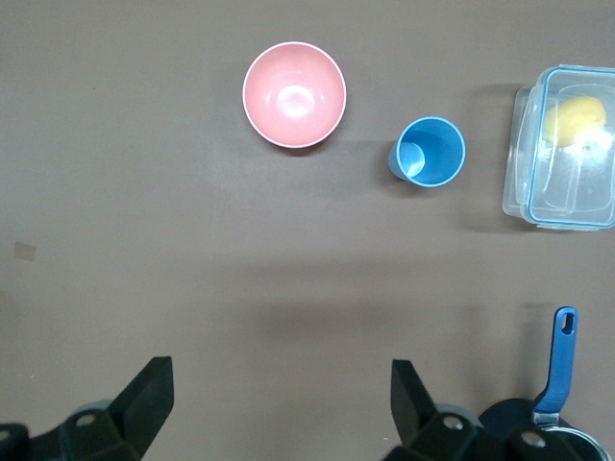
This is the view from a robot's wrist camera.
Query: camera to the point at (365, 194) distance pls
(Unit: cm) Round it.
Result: 55 cm
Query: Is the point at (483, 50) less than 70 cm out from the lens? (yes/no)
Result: yes
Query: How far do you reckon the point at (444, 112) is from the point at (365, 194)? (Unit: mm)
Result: 166 mm
